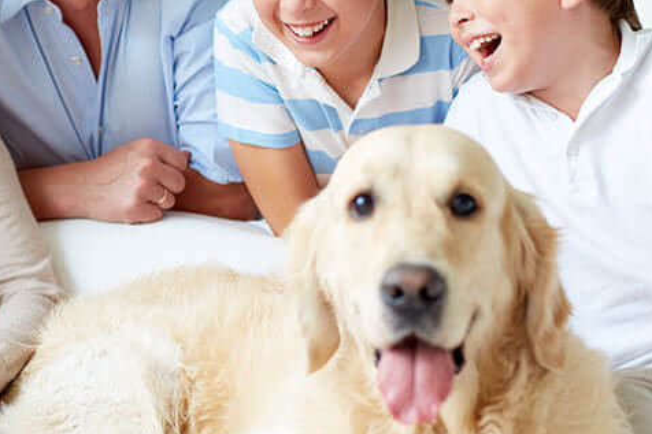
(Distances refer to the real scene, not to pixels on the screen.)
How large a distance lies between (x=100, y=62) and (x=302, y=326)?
4.23ft

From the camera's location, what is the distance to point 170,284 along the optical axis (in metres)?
1.91

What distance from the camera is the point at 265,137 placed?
2115mm

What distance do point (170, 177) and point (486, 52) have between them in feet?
2.41

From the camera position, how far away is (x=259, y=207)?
88.0 inches

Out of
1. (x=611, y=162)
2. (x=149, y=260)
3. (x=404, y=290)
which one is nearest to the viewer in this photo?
(x=404, y=290)

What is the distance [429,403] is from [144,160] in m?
1.17

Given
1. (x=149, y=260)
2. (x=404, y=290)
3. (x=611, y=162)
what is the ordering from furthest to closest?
(x=149, y=260)
(x=611, y=162)
(x=404, y=290)

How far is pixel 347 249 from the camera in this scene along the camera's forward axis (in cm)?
121

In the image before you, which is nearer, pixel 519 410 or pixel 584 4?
pixel 519 410

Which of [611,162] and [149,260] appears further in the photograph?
[149,260]

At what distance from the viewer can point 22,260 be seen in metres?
1.93

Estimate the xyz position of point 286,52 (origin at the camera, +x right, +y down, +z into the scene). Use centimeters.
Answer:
(-8, -33, 206)

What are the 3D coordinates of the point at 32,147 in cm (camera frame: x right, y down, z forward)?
(-69, -16, 239)

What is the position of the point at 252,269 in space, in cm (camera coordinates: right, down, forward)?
(-15, 10, 206)

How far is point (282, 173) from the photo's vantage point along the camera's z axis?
2133 millimetres

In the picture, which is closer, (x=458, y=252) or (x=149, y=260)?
(x=458, y=252)

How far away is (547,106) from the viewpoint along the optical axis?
1797 mm

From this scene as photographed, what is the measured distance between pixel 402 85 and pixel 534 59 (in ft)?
1.30

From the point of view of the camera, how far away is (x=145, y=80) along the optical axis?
92.9 inches

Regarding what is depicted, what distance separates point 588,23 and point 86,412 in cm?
106

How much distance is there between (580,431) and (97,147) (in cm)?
148

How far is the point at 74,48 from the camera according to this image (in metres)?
2.30
